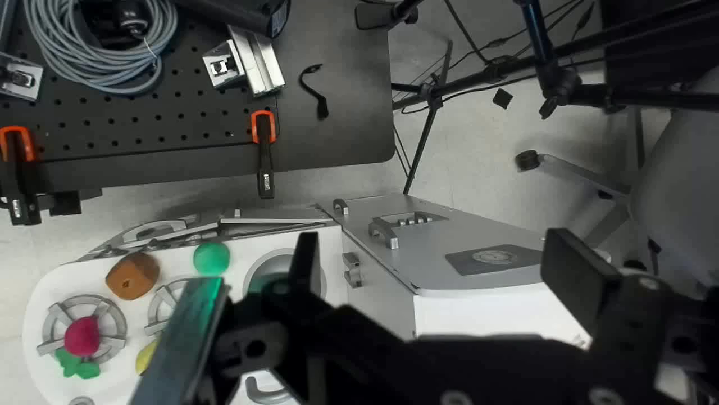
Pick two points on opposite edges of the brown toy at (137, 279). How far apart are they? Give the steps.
Physical span ≈ 6.9 cm
Edge pixels: (120, 260), (147, 291)
Apparent span = √((147 - 120)² + (291 - 260)²) = 41 px
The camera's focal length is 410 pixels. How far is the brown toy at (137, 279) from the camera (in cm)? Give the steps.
Distance from the camera = focal length × physical span / apparent span = 410 × 6.9 / 41 = 69.0 cm
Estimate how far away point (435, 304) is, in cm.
42.7
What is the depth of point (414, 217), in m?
0.796
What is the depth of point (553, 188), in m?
1.378
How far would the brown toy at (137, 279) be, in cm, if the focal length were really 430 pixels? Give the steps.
Distance from the camera = focal length × physical span / apparent span = 430 × 6.9 / 41 = 72.4 cm
